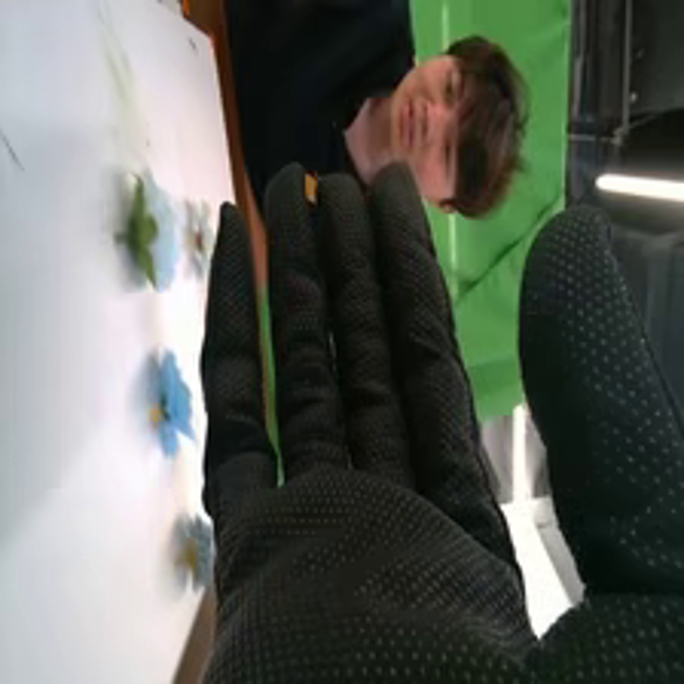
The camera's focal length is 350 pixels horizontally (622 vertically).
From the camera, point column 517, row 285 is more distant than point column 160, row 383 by 1.12 metres.
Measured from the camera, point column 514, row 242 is 1.37 metres away.
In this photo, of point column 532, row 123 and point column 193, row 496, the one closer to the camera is point column 193, row 496.
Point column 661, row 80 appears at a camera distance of 1.85 metres.
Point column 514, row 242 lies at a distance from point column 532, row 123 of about 0.26 metres.
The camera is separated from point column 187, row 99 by 0.34 metres.
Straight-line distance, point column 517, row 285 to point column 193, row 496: 1.38 metres.
